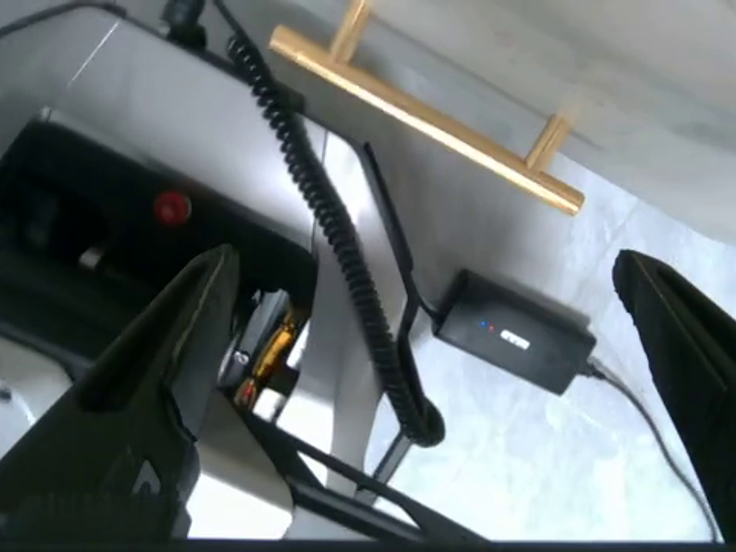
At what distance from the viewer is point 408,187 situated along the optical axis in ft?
2.142

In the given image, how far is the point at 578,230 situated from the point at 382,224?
13.76 inches

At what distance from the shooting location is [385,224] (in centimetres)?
42.3

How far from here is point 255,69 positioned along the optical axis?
384 millimetres

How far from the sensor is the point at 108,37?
38.3cm

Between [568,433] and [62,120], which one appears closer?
[62,120]

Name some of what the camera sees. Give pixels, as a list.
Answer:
- handle (427, 111)

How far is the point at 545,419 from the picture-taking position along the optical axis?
2.386ft

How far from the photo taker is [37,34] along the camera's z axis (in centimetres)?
38.6

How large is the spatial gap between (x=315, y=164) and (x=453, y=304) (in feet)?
1.071

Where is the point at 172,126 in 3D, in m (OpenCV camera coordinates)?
(-0.154, -0.119, 0.403)

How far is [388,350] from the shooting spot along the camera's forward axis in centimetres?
44.9

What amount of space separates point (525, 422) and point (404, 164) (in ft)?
1.368

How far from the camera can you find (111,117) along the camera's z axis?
405mm

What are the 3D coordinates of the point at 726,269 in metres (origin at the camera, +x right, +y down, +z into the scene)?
(0.486, -0.009, 0.649)

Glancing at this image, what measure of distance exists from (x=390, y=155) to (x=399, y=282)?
0.257 m

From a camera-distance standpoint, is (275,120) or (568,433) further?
(568,433)
